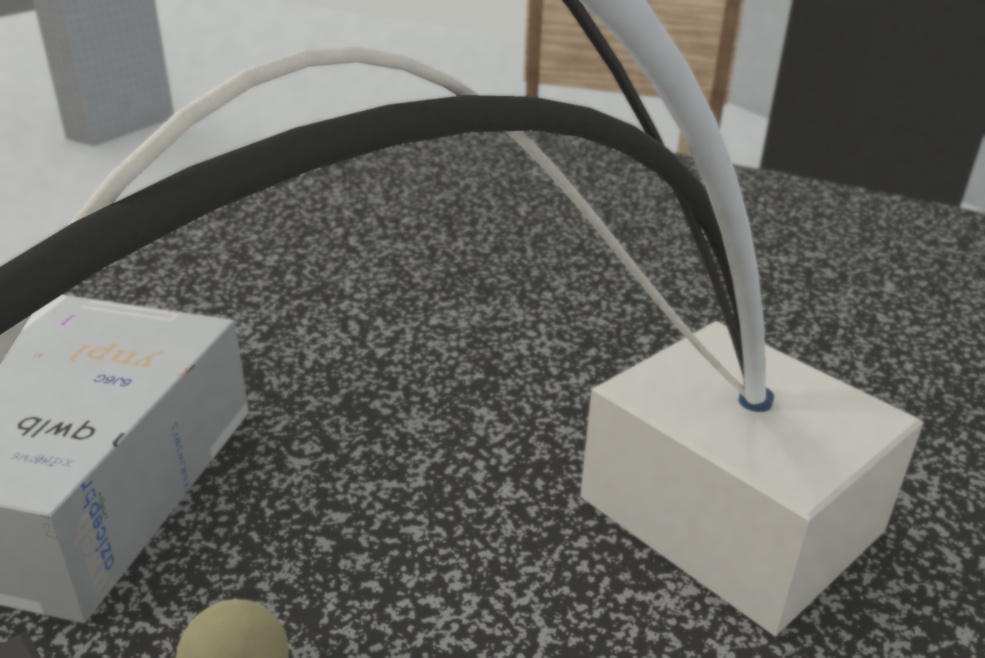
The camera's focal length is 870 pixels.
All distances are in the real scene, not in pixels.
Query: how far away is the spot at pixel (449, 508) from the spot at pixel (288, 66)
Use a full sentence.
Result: A string stretched from the spot at pixel (288, 66) to the spot at pixel (449, 508) would measure 319 millimetres.
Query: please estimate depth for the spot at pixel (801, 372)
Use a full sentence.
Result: In camera coordinates, the spot at pixel (801, 372) has a depth of 435 millimetres.
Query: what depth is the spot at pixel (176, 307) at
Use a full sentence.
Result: Judging by eye, the spot at pixel (176, 307) is 616 millimetres from the camera.
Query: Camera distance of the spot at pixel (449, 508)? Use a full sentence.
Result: In camera coordinates, the spot at pixel (449, 508) has a depth of 450 millimetres.
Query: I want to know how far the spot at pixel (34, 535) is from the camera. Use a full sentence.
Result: The spot at pixel (34, 535) lies at roughly 357 millimetres from the camera.
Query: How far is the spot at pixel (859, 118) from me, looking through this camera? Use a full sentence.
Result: The spot at pixel (859, 118) appears at a camera distance of 2175 millimetres.
